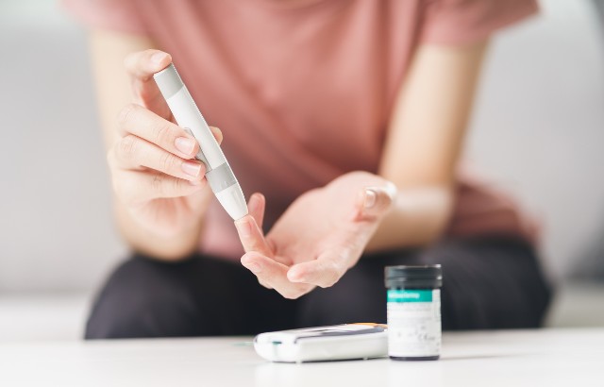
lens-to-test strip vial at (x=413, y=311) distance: 702 mm
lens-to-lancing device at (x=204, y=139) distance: 733 mm
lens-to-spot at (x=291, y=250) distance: 813 mm
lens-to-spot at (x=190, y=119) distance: 728 mm
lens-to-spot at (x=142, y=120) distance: 761 mm
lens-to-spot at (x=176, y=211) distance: 866 mm
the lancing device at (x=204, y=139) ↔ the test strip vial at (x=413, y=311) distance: 160 mm
